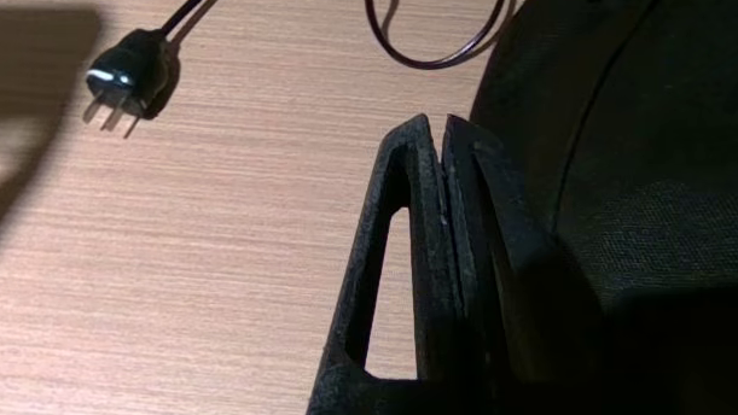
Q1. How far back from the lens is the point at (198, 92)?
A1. 37.1 centimeters

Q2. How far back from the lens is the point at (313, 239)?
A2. 33.6 centimeters

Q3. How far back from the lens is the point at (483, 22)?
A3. 38.6 centimeters

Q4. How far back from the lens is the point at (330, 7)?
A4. 39.2 centimeters

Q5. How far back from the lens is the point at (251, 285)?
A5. 32.8 centimeters

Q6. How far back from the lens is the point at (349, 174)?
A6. 35.0 centimeters

